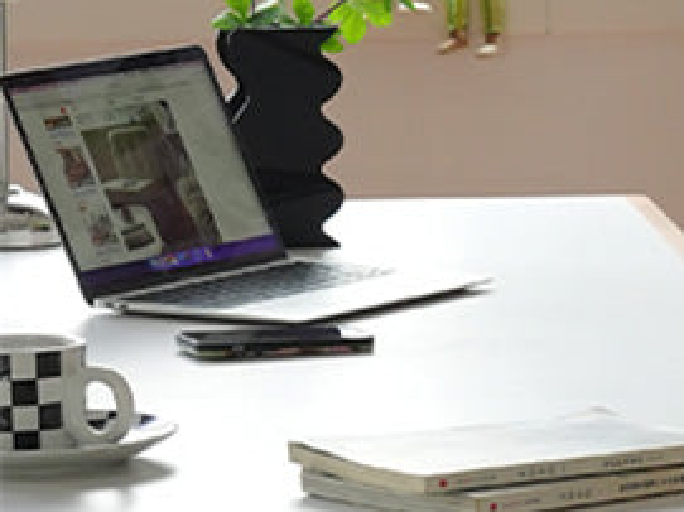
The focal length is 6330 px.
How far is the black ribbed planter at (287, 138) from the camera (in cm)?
602.0
